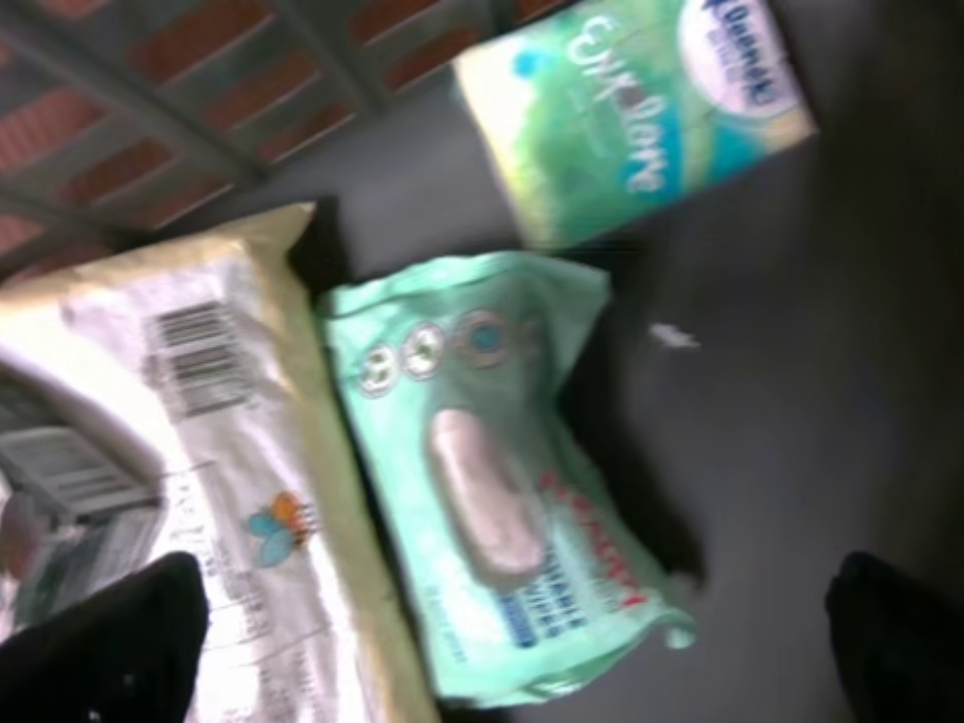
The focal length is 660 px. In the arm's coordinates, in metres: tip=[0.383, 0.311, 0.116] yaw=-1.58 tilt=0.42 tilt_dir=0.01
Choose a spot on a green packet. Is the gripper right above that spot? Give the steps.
Green packet: at (537, 589)
Spot straight below the gripper: (510, 497)
Error right in the image ≈ 0.006 m
Error up in the image ≈ -0.022 m
Image right, in the arm's axes = (cos(yaw), sin(yaw)) = (cos(-1.58), sin(-1.58)) = (-0.009, -1.000)
Image up, in the arm's axes = (-sin(yaw), cos(yaw)) = (1.000, -0.009)
Move = error right × image right + error up × image up = 0.006 × (-0.009, -1.000) + (-0.022) × (1.000, -0.009) = (-0.022, -0.006) m
Goal = tip + move = (0.383, 0.311) + (-0.022, -0.006) = (0.361, 0.305) m
Distance to move = √((-0.022)² + (-0.006)²) = 0.023 m
Lined up (within 0.02 m)? 0.023 ≥ 0.02, so no
